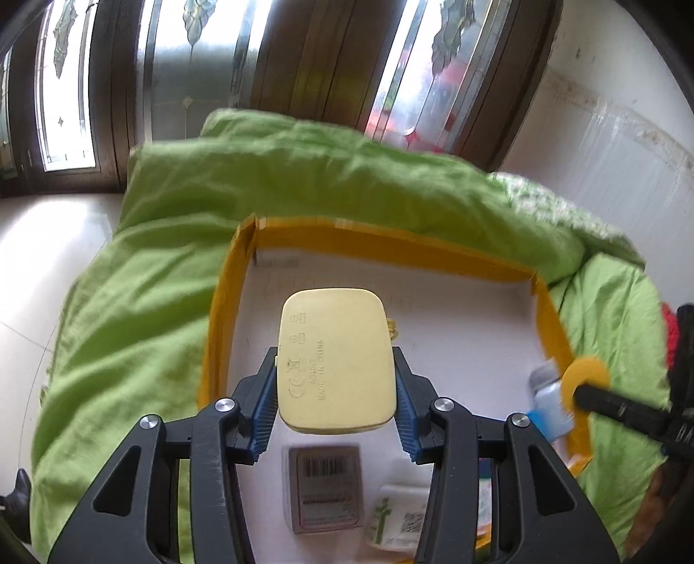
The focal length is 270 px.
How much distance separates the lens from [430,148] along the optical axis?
2.872 ft

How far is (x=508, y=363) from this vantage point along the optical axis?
0.677 feet

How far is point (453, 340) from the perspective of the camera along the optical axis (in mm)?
207

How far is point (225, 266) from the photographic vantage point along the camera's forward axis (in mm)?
144

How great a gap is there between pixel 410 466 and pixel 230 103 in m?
1.04

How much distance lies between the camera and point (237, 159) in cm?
21.4

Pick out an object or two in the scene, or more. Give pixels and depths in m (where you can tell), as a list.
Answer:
- pale yellow rounded case (336, 360): 0.097 m
- barcoded packet (325, 490): 0.094 m
- tape roll (584, 378)
- yellow-rimmed box (226, 304): 0.138 m

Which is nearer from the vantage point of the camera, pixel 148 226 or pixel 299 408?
pixel 299 408

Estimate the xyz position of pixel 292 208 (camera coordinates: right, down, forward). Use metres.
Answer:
(-0.039, -0.072, 0.242)

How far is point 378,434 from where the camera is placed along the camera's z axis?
0.15 meters

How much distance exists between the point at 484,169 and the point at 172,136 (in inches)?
49.71

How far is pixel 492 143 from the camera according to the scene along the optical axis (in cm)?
81.4

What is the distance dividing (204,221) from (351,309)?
160mm

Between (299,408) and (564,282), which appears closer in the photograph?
(299,408)

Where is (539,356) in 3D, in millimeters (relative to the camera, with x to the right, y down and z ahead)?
(225, 78, 222)

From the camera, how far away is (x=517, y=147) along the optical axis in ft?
2.55

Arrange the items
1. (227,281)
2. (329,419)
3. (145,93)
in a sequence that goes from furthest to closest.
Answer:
(145,93) → (227,281) → (329,419)

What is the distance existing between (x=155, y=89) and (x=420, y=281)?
1.11 meters
